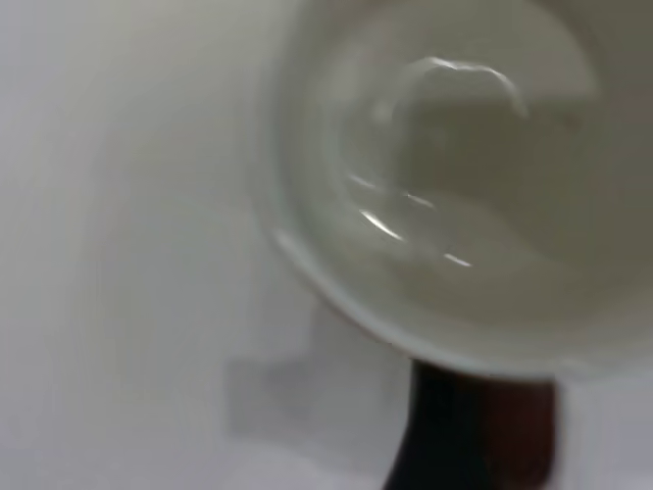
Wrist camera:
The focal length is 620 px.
[request] Estimate the camera's range to pixel (440, 248).
1. 17.9 cm 2. 36.0 cm
[reply] 1. 17.9 cm
[request] How far off is pixel (34, 144) from whoever took this picture?
1. 35.4 cm 2. 18.5 cm 3. 67.9 cm 4. 9.7 cm
[reply] 2. 18.5 cm
[request] Pixel (367, 61) is how far from pixel (440, 248)?
1. 10.5 cm 2. 5.7 cm
[reply] 2. 5.7 cm
[request] In this picture, how far from the camera is pixel (59, 15)?
1. 17.8 cm 2. 29.2 cm
[reply] 1. 17.8 cm
